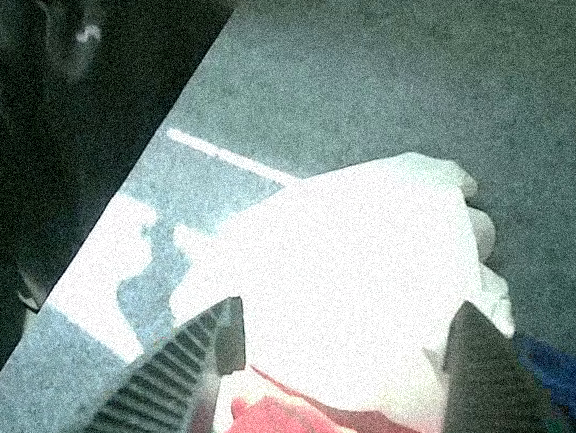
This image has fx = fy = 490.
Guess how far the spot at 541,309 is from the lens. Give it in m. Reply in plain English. Approximately 0.324 m.
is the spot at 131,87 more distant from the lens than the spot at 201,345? yes
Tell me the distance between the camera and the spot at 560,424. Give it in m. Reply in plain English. About 0.084 m.
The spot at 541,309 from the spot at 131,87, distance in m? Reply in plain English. That's roughly 0.381 m.
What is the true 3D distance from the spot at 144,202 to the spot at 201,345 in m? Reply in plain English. It's about 0.347 m.
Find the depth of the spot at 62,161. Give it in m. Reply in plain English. Roughly 0.459 m from the viewpoint.
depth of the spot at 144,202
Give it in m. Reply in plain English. Its depth is about 0.435 m.
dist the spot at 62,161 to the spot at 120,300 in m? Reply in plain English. The distance is about 0.152 m.
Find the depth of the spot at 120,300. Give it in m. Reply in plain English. About 0.403 m.
